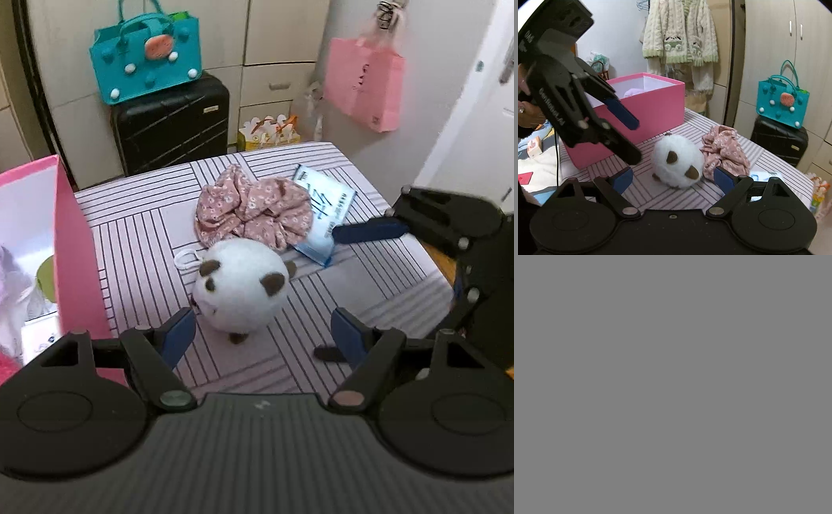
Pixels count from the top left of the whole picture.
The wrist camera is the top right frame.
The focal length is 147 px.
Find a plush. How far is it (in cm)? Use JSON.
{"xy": [678, 161], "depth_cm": 18.3}
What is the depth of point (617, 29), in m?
1.047
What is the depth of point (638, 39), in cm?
121.7
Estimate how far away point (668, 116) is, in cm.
33.0
